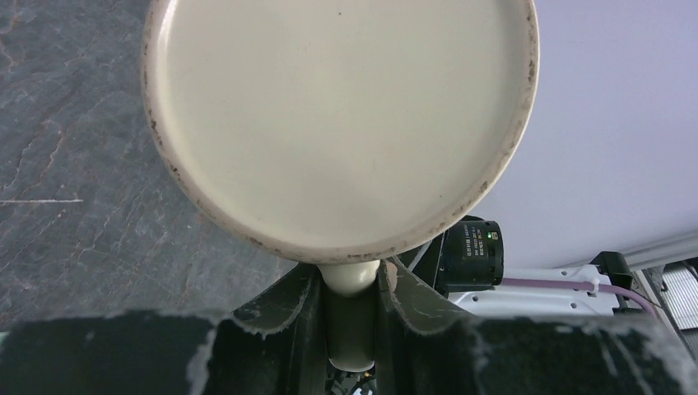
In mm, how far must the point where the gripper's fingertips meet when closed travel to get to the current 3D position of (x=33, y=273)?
370

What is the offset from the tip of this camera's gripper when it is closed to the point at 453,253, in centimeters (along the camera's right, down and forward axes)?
(8.4, 2.7, 14.9)

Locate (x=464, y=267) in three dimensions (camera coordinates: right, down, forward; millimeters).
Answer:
(93, 58, 299)

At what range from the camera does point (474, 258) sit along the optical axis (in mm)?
296

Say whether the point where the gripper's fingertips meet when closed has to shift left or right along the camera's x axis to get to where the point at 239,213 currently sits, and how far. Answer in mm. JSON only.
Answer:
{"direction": "left", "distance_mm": 28}

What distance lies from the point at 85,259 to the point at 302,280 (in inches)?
15.58

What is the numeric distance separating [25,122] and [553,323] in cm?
52.9

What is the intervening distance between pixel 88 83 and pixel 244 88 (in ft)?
1.626

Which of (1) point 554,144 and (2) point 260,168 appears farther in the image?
(1) point 554,144

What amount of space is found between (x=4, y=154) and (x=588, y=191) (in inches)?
33.05

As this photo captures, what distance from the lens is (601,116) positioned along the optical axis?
1.818 feet

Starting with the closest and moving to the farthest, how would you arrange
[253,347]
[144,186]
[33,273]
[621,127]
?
[253,347], [33,273], [144,186], [621,127]

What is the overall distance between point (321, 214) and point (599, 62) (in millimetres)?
583

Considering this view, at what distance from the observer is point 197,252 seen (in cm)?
47.2

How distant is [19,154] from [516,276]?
1.747ft

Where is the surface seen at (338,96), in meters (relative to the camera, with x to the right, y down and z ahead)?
(-0.004, -0.026, 0.091)

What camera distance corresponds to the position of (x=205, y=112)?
9.3 cm

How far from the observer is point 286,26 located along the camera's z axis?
91 mm

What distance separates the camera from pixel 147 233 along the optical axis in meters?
0.435

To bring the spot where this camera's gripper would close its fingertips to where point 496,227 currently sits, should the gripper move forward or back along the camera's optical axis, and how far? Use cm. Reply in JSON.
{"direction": "forward", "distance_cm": 15.6}

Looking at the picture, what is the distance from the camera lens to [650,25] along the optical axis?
1.546 feet

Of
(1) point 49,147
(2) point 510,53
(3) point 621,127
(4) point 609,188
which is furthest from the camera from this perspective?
(4) point 609,188

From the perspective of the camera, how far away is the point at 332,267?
0.323ft

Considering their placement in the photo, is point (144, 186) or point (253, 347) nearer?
point (253, 347)

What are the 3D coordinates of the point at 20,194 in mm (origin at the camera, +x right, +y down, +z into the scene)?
(-341, -4, 360)

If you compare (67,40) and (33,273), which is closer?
(33,273)

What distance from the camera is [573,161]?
60.8 cm
